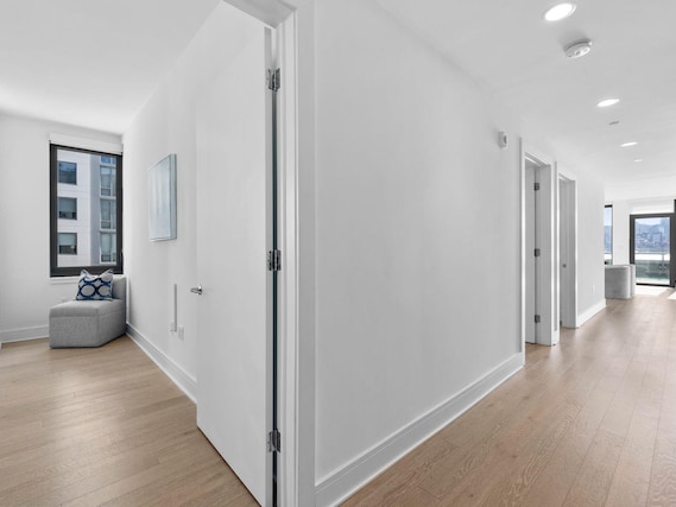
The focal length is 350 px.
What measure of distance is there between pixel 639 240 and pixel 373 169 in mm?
11655

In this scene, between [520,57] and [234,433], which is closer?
[234,433]

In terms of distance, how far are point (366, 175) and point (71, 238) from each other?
190 inches

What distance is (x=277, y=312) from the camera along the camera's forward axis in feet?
5.10

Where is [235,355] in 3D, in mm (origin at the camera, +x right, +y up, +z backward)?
(-512, -512, -1768)

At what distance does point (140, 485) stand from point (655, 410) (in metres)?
3.23

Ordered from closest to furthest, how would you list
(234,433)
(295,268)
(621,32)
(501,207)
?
(295,268) < (234,433) < (621,32) < (501,207)

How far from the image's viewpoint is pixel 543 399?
2.64 m

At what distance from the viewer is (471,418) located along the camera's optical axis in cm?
237

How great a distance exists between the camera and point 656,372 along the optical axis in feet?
10.4

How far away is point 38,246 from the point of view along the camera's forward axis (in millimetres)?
4404

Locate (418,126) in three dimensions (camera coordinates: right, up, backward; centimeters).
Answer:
(49, 76, -212)

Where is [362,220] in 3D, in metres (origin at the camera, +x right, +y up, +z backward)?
(0.12, 0.17, -1.76)

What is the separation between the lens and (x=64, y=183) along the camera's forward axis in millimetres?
4779

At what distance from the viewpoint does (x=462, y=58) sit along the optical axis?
7.88 ft

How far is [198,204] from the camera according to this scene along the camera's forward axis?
2.17 m

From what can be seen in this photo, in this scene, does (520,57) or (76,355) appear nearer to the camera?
(520,57)

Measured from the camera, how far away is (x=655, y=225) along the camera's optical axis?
9651 mm

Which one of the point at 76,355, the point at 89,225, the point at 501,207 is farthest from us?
the point at 89,225

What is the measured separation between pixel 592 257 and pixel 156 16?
6695 millimetres

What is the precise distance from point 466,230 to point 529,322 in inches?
95.4

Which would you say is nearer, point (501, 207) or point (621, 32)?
point (621, 32)

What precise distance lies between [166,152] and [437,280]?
8.18 ft
